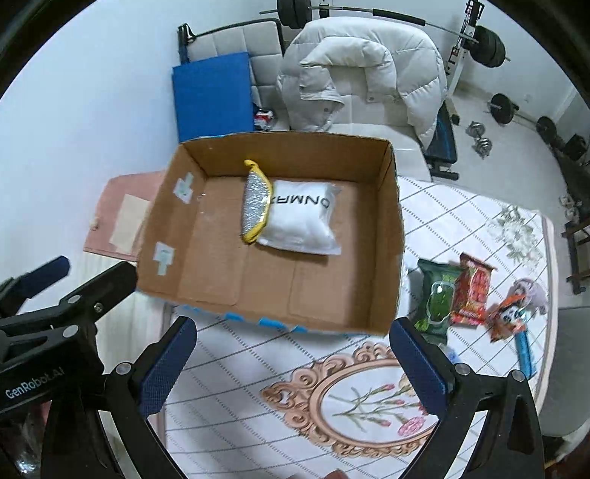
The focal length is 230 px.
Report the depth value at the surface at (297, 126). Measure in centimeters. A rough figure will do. 78 centimeters
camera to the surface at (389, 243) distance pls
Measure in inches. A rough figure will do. 10 inches
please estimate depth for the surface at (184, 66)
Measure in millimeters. 581 millimeters
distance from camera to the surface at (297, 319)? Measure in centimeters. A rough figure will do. 31 centimeters
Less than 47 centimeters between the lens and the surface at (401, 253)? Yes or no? yes
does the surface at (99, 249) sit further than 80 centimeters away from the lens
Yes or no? no
